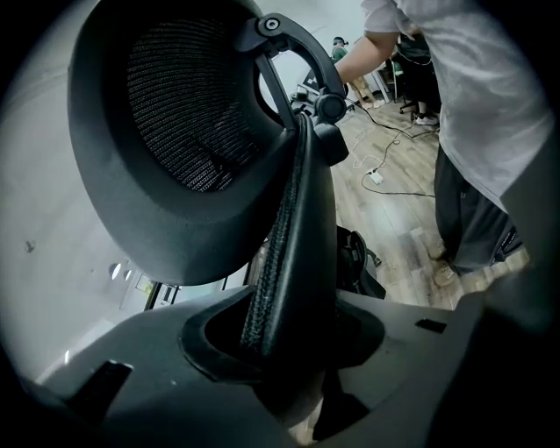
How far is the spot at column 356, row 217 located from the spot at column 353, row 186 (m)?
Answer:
~0.494 m.
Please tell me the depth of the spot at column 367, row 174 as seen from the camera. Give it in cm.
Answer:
~143.1 cm.
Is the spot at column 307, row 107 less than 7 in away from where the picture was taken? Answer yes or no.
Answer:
No.
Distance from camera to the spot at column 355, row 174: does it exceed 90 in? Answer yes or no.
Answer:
No.
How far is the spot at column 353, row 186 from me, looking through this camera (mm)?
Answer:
~1502 mm.
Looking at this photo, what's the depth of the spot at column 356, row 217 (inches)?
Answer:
~49.5 in.
